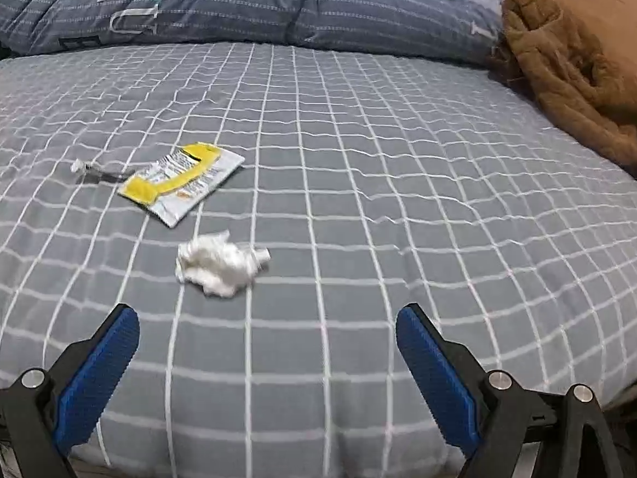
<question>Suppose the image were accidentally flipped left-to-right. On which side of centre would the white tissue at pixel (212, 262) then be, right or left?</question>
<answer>Right.</answer>
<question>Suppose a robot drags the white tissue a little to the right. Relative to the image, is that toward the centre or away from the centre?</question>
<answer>Toward the centre.</answer>
